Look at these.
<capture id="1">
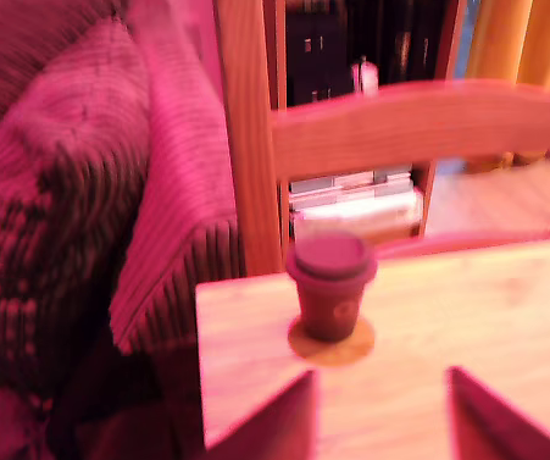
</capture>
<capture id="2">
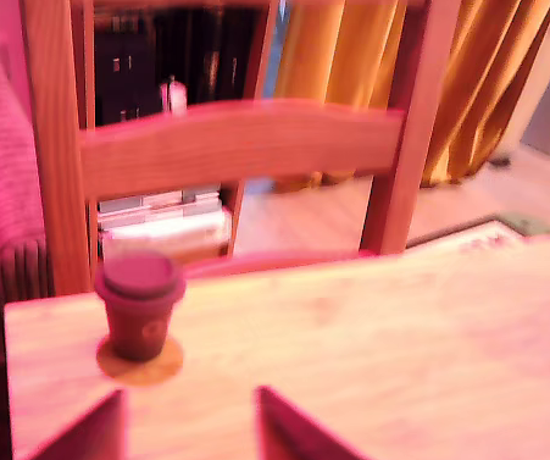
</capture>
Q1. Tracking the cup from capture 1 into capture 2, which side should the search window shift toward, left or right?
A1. Left.

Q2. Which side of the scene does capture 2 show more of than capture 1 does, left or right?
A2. Right.

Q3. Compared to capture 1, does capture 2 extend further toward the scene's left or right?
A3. Right.

